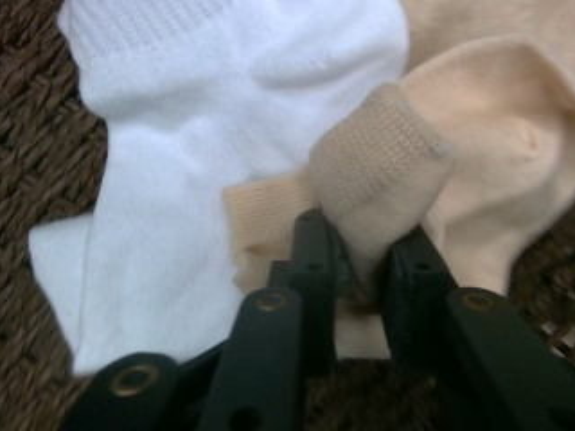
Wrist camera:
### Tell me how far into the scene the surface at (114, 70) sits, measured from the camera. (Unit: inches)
4.1 in

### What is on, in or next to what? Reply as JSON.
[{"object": "beige knit fabric", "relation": "in", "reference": "black gripper"}, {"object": "white garment", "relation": "on", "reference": "brown woven surface"}, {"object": "white garment", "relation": "next to", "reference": "beige knit fabric"}]

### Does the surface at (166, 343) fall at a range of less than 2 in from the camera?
no

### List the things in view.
black gripper, white and beige sock-like garments, brown woven surface

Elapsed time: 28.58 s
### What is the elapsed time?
28.58 s

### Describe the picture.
A black robot gripper pinches a beige knit fabric item, with white and beige sock-like garments lying on a dark brown woven surface.

